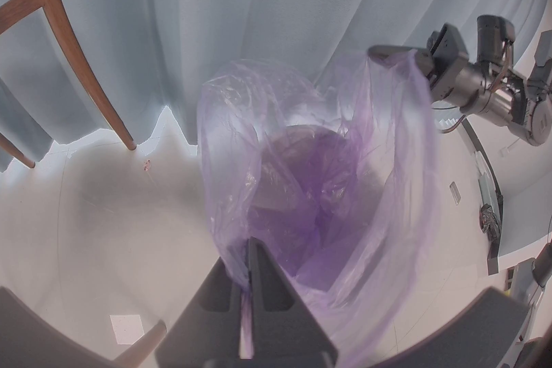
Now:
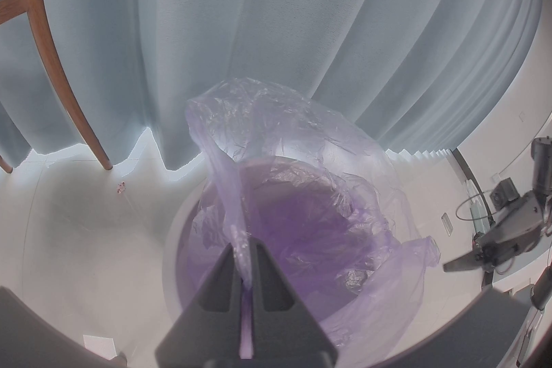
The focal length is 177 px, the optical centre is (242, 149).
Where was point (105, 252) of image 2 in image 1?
[136, 227]
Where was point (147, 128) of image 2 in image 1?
[166, 107]
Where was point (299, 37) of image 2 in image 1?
[312, 10]
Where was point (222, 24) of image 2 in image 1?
[237, 1]
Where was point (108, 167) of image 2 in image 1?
[132, 148]
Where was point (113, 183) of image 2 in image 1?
[138, 162]
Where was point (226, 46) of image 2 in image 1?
[242, 22]
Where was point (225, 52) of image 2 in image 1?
[241, 28]
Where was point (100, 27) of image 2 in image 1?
[117, 13]
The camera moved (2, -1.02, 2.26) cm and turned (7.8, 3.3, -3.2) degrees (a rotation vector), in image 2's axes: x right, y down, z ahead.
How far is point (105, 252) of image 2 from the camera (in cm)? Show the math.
Match in image 1: (136, 227)
Lens distortion: too large to triangulate
Depth ≈ 27.3 cm
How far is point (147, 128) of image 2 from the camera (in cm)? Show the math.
Match in image 1: (166, 107)
Lens distortion: too large to triangulate
Depth ≈ 46.6 cm
